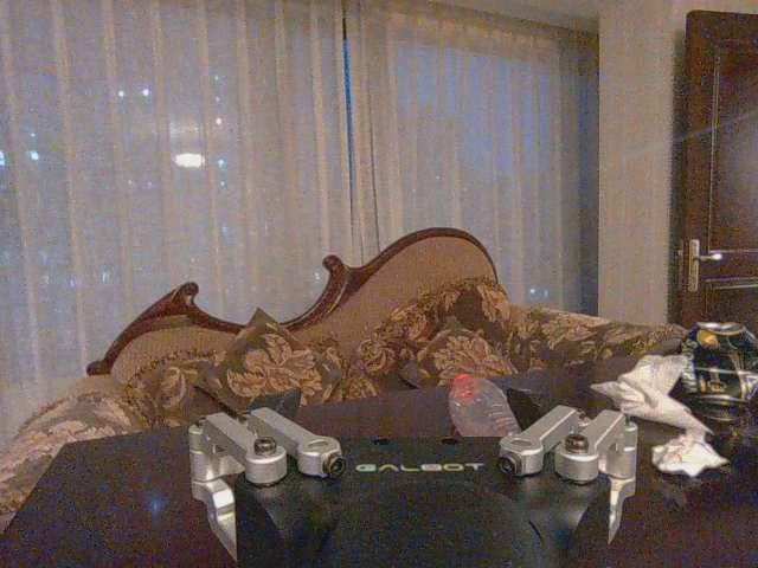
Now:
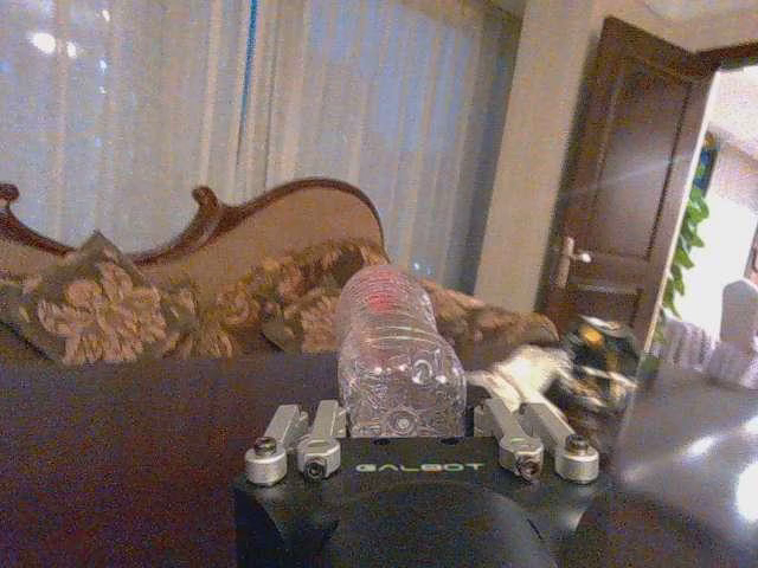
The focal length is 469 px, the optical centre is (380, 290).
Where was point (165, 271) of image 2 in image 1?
[311, 333]
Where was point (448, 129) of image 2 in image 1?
[541, 156]
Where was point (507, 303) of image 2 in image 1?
[635, 317]
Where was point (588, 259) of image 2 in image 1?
[720, 258]
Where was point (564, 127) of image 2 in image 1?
[663, 130]
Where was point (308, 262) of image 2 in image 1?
[430, 306]
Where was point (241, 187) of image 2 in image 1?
[359, 249]
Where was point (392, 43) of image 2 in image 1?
[473, 91]
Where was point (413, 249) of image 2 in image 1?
[526, 278]
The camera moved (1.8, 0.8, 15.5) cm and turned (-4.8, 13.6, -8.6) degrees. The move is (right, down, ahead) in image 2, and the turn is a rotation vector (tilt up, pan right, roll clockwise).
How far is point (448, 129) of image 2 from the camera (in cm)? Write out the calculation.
In image 1: (541, 156)
Lens distortion: small
Corrected for the turn = (541, 156) rotated by (4.8, -13.6, 8.6) degrees = (447, 138)
Parallax in y = 138 − 129 = 9 px, too small to triangulate
Estimated depth ≈ 305.6 cm
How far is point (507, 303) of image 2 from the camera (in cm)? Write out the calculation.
In image 1: (635, 317)
Lens distortion: small
Corrected for the turn = (635, 317) rotated by (4.8, -13.6, 8.6) degrees = (501, 303)
Parallax in x = 501 − 507 = -6 px, too small to triangulate
Estimated depth ≈ 257.8 cm
